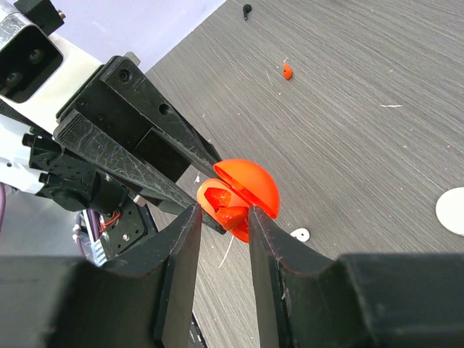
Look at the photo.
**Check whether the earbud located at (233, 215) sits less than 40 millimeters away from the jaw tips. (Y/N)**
Y

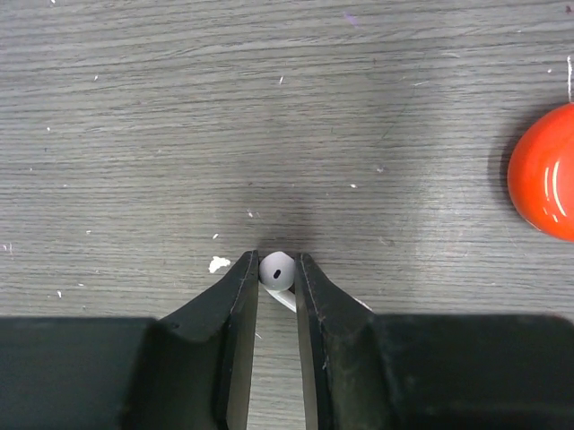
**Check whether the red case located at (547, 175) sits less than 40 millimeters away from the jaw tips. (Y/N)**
N

